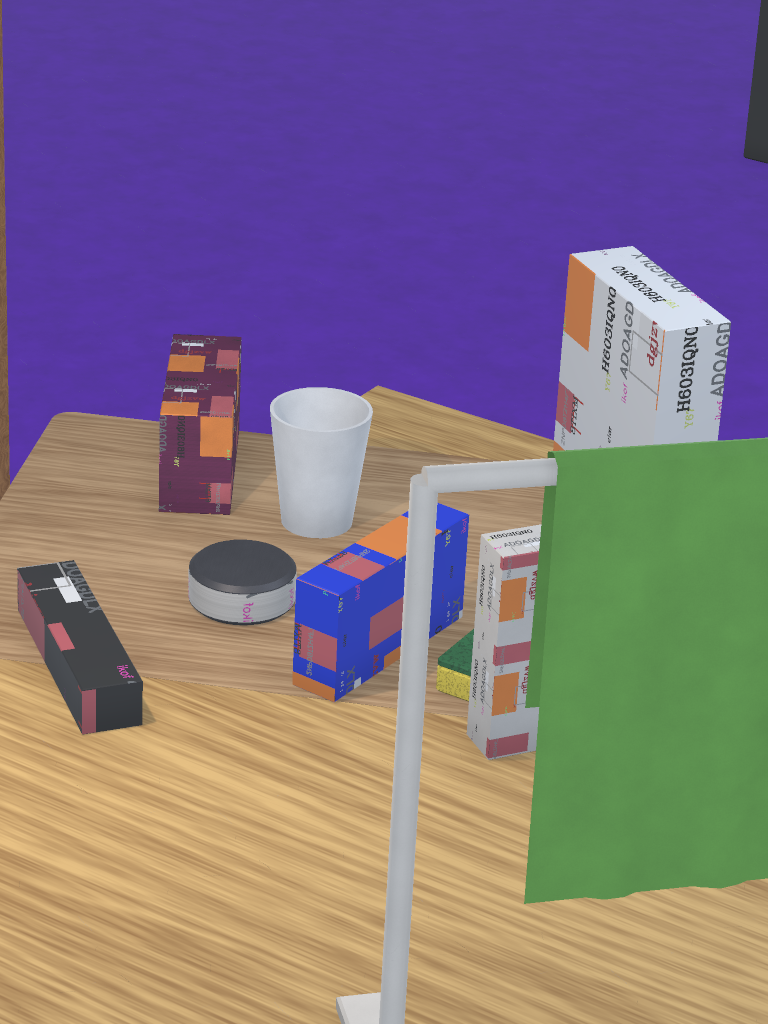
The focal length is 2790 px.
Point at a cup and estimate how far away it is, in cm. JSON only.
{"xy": [319, 458], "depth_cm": 227.4}
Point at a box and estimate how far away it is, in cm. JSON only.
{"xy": [200, 424], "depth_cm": 230.8}
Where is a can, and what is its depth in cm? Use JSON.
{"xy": [242, 582], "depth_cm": 217.5}
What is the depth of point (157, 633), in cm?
216.8
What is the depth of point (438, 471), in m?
1.50
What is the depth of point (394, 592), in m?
2.11
